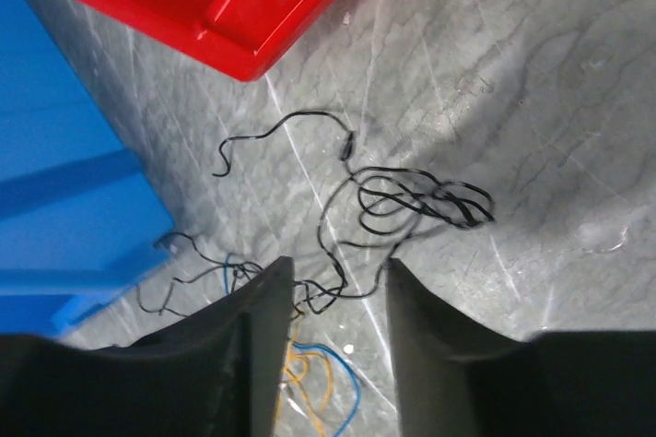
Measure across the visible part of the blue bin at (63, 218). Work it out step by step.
Actual size ≈ 19.3 cm
Opposite edges: (64, 58), (64, 333)
Size in pixels = 333 − 58 = 275 px
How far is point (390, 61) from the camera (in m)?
0.15
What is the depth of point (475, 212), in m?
0.16
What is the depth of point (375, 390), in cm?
23.4
